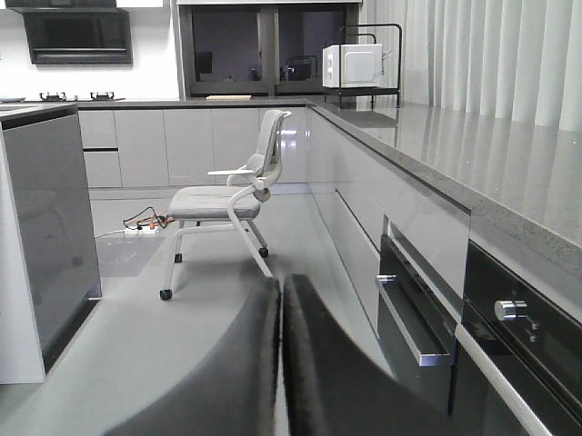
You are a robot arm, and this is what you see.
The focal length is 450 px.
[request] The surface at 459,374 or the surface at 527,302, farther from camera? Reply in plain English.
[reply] The surface at 459,374 is the more distant one.
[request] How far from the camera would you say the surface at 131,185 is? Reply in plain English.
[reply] It's roughly 13ft from the lens.
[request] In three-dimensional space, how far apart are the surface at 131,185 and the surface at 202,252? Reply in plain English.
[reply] The distance is about 5ft.
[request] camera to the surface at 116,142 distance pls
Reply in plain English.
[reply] I'd say 13ft.
